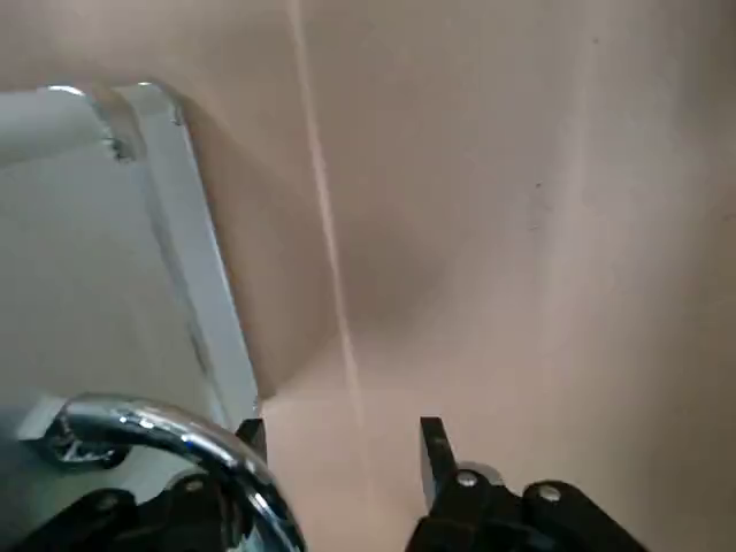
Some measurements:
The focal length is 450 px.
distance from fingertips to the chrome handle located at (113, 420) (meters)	0.076
